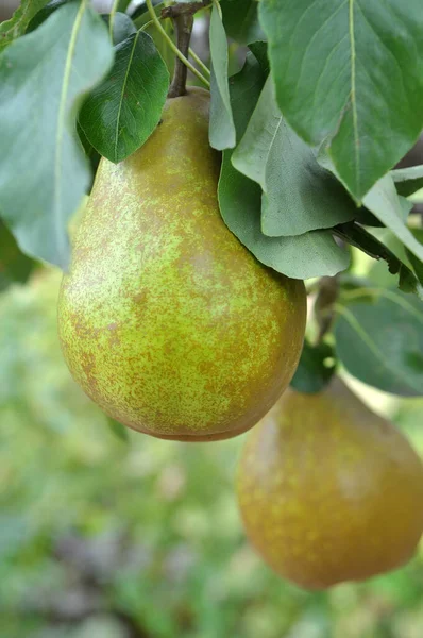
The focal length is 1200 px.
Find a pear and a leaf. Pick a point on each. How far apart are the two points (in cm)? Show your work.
Pear: at (176, 296), depth ≈ 34.6 cm
Leaf: at (250, 201), depth ≈ 35.1 cm
Gap across the image ≈ 3.5 cm
Depth gap = 35.1 - 34.6 = 0.5 cm
Distance = √(gap across the image² + depth gap²) = √(3.5² + 0.5²) = 3.5 cm
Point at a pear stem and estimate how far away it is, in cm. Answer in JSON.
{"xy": [184, 49], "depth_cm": 38.6}
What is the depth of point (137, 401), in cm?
35.9
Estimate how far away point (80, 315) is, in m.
0.36
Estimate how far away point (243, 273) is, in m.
0.35
